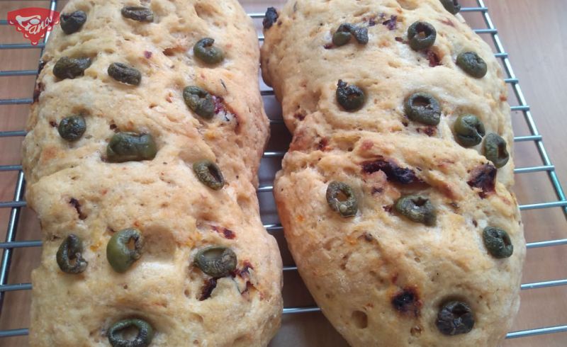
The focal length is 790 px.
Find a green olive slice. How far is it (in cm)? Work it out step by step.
Location: (123, 249)
Endpoints: (114, 270), (135, 229)
Size in pixels = √((135 - 114)² + (270 - 229)²) = 46 px
True size ≈ 1.5 cm
Distance = focal length · true size / size in pixels = 790 · 1.5 / 46 = 25.8 cm
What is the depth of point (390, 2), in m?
0.32
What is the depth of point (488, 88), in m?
0.31
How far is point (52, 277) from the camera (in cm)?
26.3
